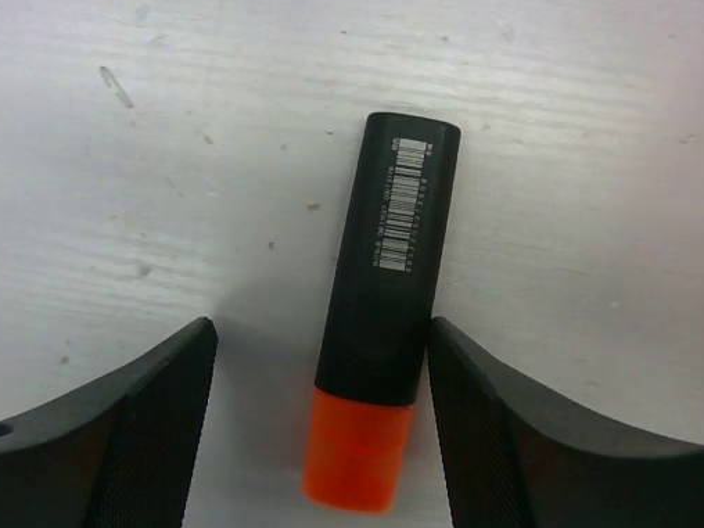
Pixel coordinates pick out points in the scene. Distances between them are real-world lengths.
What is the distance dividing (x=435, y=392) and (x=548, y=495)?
72mm

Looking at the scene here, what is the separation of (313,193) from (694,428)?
0.13 meters

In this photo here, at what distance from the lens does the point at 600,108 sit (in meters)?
0.14

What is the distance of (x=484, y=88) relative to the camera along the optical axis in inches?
5.58

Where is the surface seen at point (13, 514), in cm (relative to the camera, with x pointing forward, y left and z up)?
(5.8, 3.7, -2.8)

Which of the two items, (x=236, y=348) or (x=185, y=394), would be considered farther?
(x=236, y=348)

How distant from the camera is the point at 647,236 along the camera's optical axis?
5.83 inches

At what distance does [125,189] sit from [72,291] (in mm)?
33

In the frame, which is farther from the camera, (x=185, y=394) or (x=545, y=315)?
(x=545, y=315)

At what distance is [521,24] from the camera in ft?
0.46

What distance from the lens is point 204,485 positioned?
6.25 inches

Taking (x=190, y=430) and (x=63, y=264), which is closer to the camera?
(x=190, y=430)

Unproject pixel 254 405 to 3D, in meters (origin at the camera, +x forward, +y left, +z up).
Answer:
(0.155, 0.028, -0.041)

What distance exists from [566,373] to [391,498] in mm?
61

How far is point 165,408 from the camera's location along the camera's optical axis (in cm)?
10.9

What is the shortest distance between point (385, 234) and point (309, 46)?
0.174ft

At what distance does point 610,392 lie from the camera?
0.15 metres

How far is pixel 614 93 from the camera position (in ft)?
0.47

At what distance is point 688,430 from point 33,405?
191mm

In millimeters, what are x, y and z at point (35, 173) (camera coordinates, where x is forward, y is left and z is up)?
(144, 86, 24)

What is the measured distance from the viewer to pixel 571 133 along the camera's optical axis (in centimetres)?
14.4
